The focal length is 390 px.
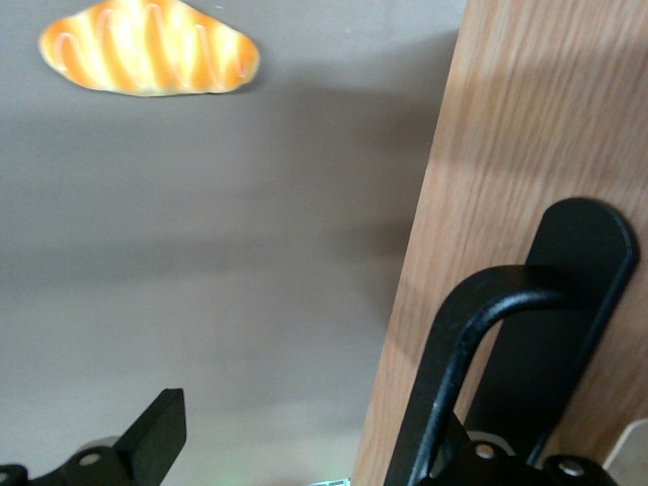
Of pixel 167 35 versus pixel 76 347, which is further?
pixel 76 347

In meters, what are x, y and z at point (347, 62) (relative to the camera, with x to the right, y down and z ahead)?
(0.016, -0.149, 0.313)

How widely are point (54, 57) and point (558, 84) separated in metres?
0.285

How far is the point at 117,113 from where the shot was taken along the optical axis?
29.3 cm

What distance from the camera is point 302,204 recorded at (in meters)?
0.354

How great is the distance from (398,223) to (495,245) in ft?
0.815

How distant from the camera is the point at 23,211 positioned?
309 millimetres

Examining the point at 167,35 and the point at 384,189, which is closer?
the point at 167,35

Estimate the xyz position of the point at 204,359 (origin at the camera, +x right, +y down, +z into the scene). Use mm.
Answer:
(-127, 114, 404)

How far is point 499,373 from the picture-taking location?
13.0 cm

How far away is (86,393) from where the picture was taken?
1.290 feet

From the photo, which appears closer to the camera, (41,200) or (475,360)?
(475,360)

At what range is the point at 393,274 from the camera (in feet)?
1.344

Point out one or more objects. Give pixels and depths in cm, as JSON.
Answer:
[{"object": "black bar handle", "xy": [476, 344], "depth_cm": 10.5}, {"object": "striped orange bread roll", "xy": [150, 49], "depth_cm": 25.0}]

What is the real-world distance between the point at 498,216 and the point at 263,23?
0.793 ft

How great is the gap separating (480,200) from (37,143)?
0.315 metres

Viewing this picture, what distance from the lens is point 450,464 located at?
0.319 ft

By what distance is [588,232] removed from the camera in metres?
0.103
